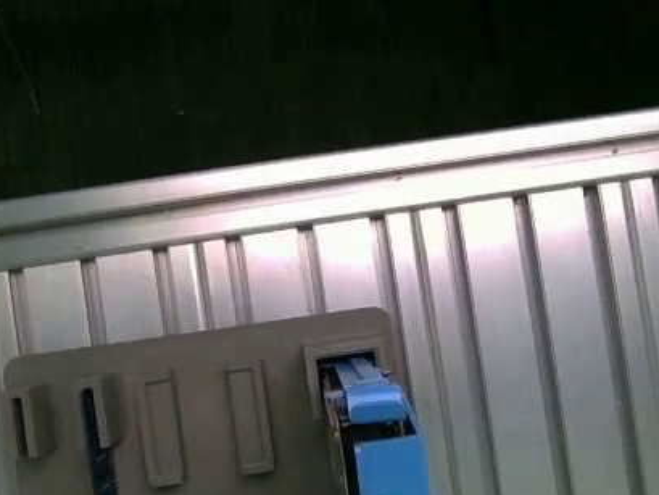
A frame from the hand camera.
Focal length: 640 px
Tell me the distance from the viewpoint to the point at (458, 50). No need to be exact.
119 cm.
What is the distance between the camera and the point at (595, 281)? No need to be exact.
35 cm.
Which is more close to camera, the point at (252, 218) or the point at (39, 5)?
The point at (252, 218).
